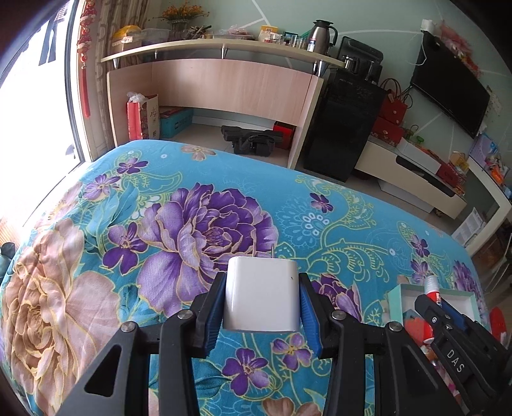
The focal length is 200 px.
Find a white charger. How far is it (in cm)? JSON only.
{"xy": [262, 286], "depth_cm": 9.8}
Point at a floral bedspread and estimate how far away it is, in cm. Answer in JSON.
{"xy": [141, 237], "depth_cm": 22.4}
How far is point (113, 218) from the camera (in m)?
0.230
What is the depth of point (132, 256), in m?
0.205
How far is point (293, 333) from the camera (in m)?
0.187
